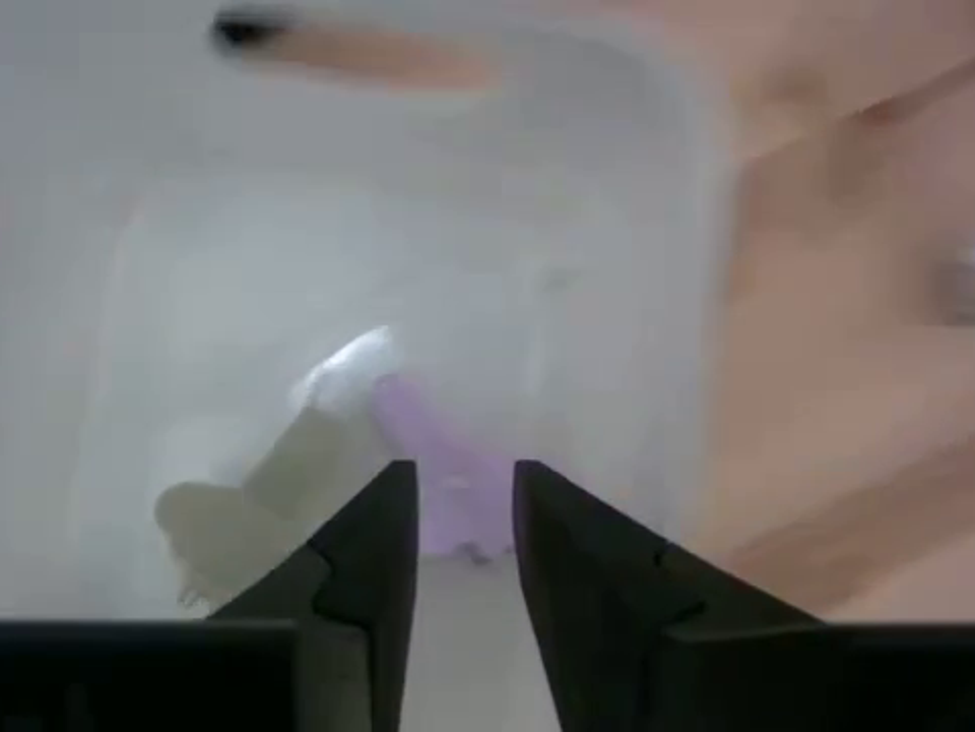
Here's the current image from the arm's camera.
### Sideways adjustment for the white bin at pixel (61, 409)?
Left: 10.3 cm.

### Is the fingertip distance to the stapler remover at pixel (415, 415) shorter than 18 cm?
Yes.

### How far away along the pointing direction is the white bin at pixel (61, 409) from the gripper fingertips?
6.4 cm.

